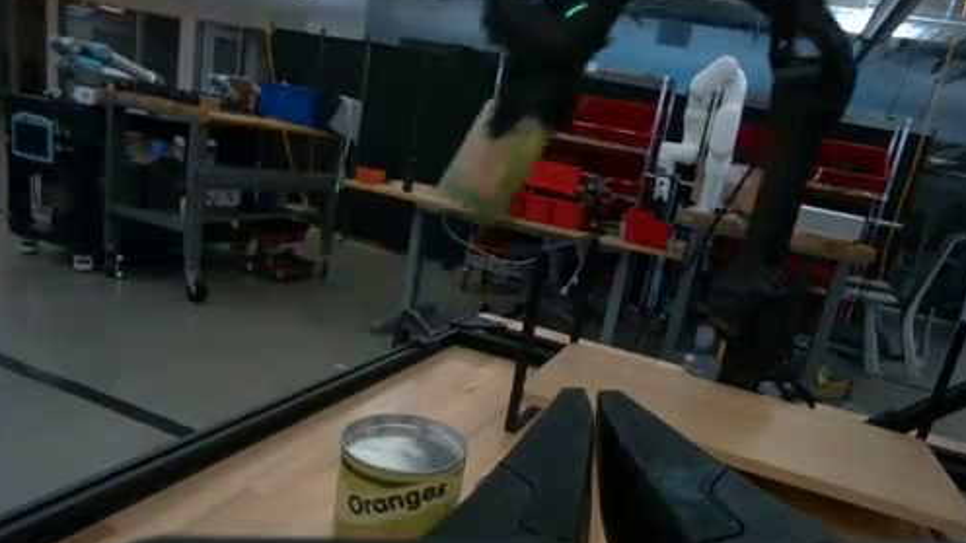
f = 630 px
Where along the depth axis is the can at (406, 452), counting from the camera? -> 33.2 centimetres.
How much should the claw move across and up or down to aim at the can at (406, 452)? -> Left 8.4 centimetres, down 12.6 centimetres.
